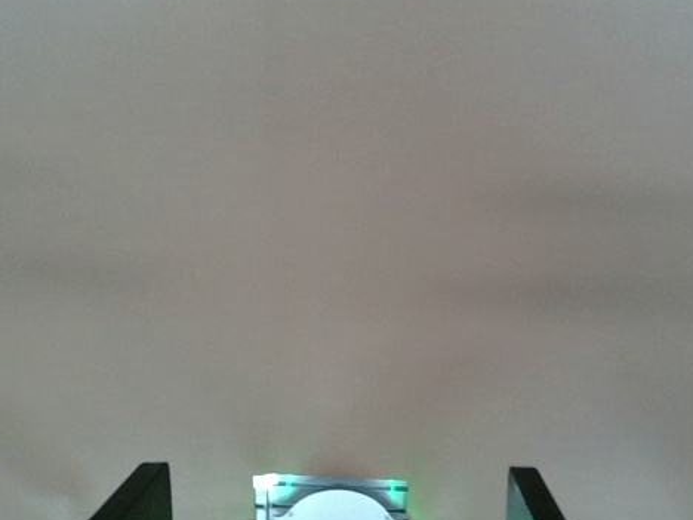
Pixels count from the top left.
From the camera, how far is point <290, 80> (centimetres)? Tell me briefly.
Point <290, 80> lies at roughly 54.7 cm from the camera.

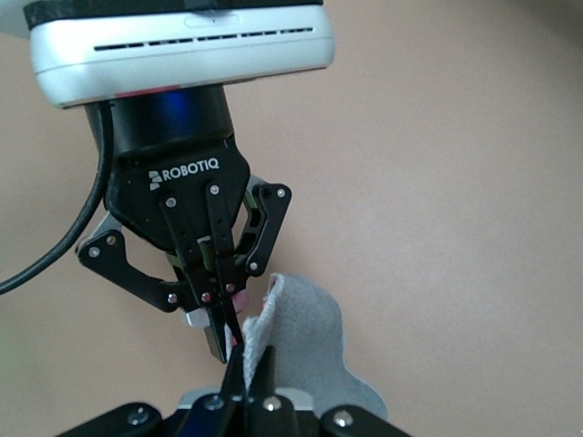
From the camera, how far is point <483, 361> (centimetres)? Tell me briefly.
Point <483, 361> lies at roughly 44.8 cm from the camera.

